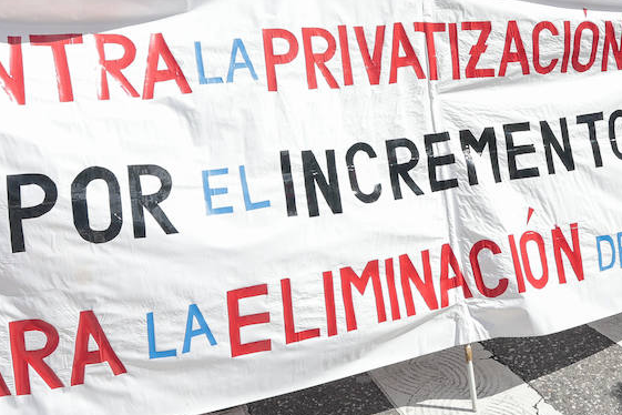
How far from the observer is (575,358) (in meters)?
3.60

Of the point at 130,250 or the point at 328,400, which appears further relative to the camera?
the point at 328,400

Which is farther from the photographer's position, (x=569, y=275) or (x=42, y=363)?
(x=569, y=275)

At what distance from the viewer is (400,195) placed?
3185 mm

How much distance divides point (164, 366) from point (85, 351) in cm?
26

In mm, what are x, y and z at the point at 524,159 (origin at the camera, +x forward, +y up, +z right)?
(3362, 213, 968)

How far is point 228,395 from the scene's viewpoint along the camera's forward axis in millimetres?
3015

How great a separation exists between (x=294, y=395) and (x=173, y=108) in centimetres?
140

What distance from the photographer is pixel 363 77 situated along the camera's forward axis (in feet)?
10.3

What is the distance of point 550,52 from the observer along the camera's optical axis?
344 centimetres

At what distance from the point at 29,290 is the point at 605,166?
245cm

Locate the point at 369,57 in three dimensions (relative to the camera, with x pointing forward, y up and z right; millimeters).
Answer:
(3146, 622, 245)

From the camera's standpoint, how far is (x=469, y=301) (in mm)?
3293

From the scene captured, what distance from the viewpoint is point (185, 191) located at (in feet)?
9.64

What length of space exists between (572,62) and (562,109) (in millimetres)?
247

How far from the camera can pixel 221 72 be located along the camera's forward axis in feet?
9.77

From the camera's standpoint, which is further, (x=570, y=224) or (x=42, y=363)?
(x=570, y=224)

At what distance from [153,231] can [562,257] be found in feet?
5.82

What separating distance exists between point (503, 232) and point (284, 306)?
100cm

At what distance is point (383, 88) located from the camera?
3.17 m

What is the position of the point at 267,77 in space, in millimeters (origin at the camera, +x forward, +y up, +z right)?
(3024, 507, -154)
